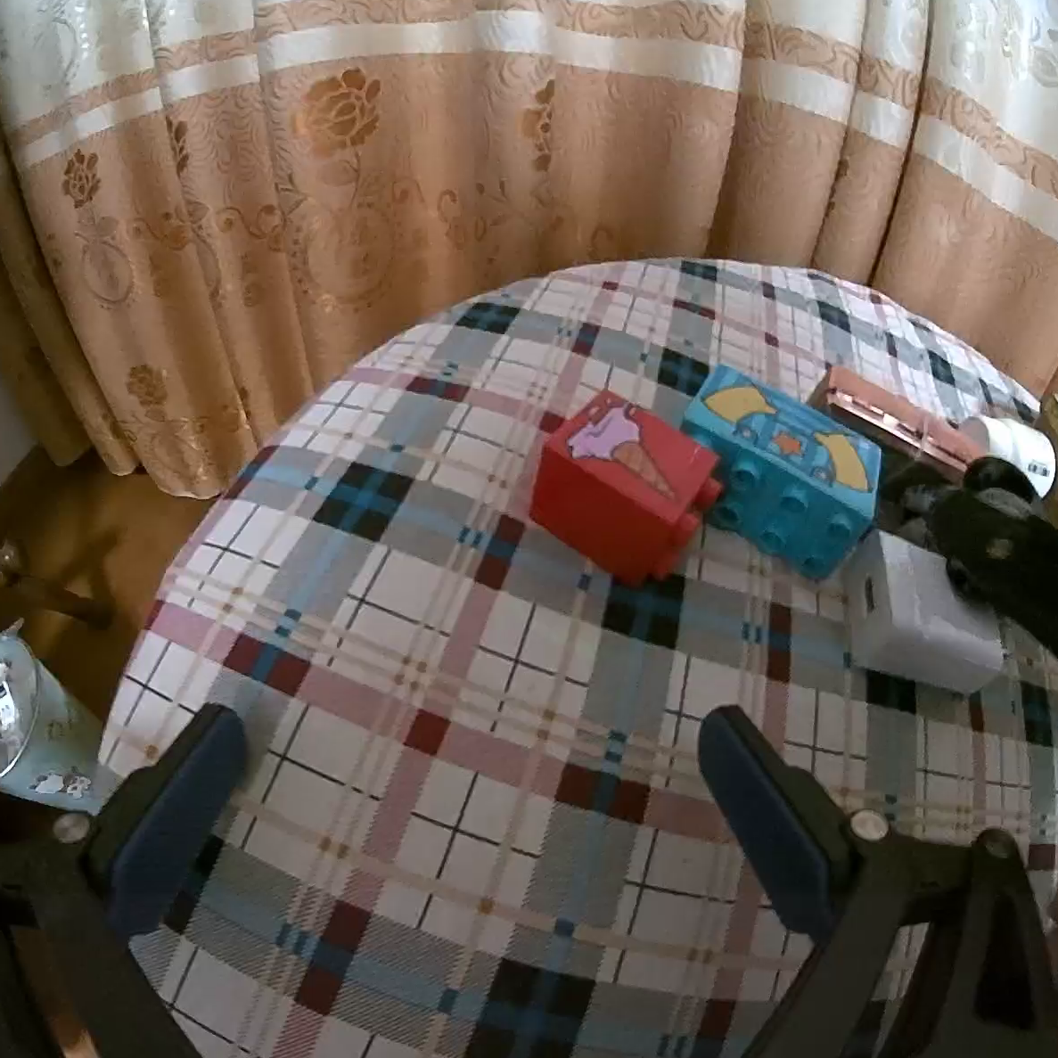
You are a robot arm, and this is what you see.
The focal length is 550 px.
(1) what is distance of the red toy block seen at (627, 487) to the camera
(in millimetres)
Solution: Approximately 125 millimetres.
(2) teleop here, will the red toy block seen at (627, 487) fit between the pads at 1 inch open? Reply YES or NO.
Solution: NO.
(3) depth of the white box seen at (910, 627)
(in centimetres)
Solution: Approximately 10.9 centimetres.
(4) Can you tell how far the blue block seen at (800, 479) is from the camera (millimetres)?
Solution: Approximately 128 millimetres.
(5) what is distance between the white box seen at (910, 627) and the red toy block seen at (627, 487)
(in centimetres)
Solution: Approximately 8.8 centimetres.
